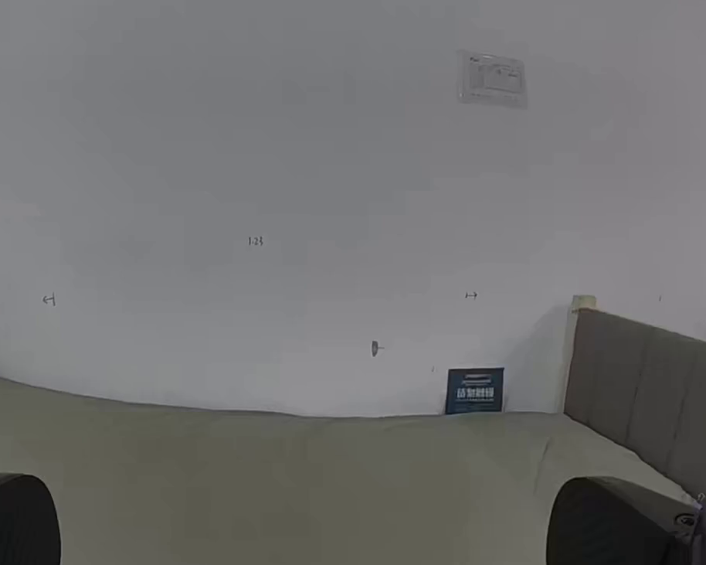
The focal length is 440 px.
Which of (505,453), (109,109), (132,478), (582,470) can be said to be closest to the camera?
(132,478)

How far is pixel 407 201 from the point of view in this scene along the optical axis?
119.1 centimetres

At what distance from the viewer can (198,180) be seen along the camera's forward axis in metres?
1.122

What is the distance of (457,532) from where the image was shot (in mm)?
647

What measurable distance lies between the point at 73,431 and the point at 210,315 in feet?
1.570

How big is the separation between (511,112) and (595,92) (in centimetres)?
34.6

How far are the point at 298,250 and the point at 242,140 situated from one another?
0.339m

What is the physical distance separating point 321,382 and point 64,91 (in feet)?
3.821

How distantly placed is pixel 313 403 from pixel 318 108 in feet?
2.700

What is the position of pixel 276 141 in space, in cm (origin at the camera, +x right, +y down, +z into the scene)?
(-20.4, -38.3, 113.6)

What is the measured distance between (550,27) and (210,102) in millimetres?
1099

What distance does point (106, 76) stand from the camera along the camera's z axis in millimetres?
1057

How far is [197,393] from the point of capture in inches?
46.13

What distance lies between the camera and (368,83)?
1.147 meters

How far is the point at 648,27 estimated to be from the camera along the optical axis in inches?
48.50

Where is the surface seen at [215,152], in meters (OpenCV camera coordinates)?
(-0.370, -0.353, 1.120)

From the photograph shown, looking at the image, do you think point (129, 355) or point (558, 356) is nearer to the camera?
point (129, 355)

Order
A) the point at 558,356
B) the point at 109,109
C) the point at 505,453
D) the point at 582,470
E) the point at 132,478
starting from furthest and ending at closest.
the point at 558,356 > the point at 109,109 > the point at 505,453 > the point at 582,470 > the point at 132,478

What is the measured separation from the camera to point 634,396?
87.1 cm

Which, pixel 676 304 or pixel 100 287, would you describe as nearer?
pixel 100 287

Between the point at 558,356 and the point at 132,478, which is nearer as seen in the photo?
the point at 132,478

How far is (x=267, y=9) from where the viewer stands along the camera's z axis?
109.2 centimetres

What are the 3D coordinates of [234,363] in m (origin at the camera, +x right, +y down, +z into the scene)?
(-0.326, 0.227, 1.177)
